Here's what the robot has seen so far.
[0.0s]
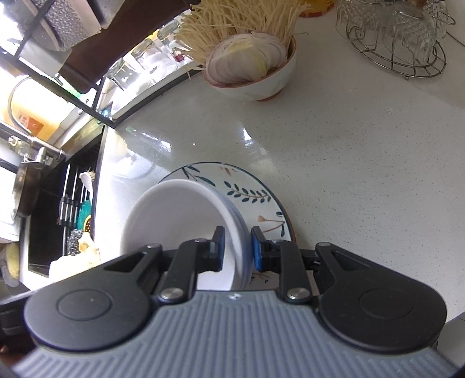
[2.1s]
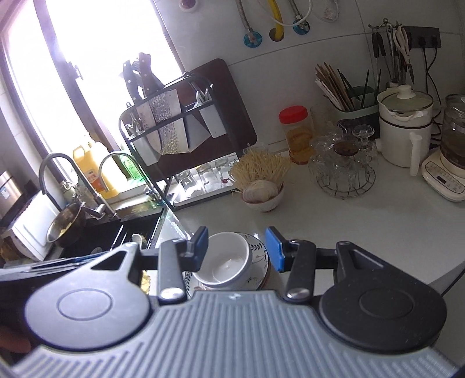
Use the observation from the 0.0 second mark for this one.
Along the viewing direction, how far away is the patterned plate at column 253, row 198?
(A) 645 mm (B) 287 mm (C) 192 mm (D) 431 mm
C
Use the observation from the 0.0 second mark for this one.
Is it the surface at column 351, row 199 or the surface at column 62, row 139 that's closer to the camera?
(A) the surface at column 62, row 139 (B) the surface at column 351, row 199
B
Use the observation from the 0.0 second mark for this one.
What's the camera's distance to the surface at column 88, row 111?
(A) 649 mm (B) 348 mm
B
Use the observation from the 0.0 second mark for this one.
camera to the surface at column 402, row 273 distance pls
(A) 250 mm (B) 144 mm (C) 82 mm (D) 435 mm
B
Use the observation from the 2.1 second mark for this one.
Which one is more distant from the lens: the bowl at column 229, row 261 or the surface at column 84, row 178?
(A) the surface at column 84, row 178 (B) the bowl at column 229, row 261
A
